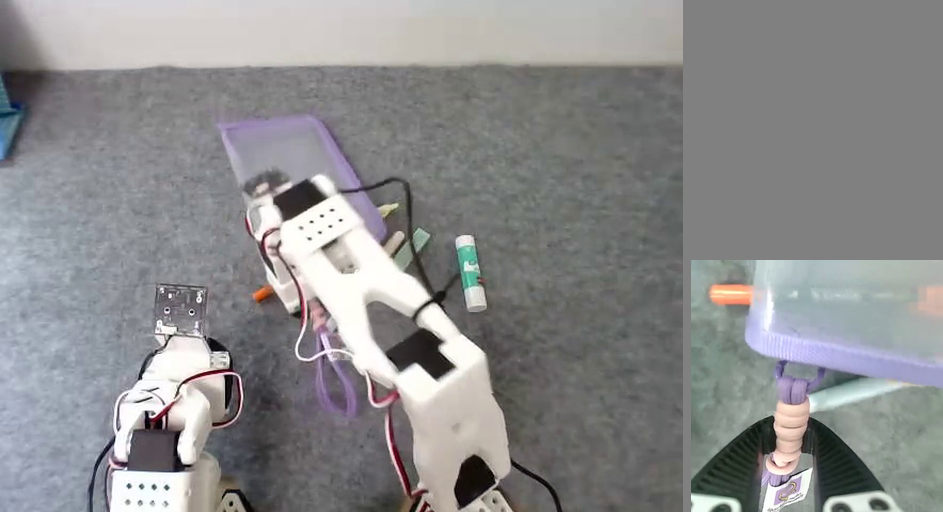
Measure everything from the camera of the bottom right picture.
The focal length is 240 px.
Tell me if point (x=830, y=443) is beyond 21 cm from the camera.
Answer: no
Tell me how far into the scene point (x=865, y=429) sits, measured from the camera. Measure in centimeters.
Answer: 19 cm
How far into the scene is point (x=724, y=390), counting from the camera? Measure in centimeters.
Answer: 17 cm
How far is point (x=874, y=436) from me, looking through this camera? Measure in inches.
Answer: 8 in
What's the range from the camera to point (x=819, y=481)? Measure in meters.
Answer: 0.09 m
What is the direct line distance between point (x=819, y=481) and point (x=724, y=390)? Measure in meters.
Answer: 0.11 m
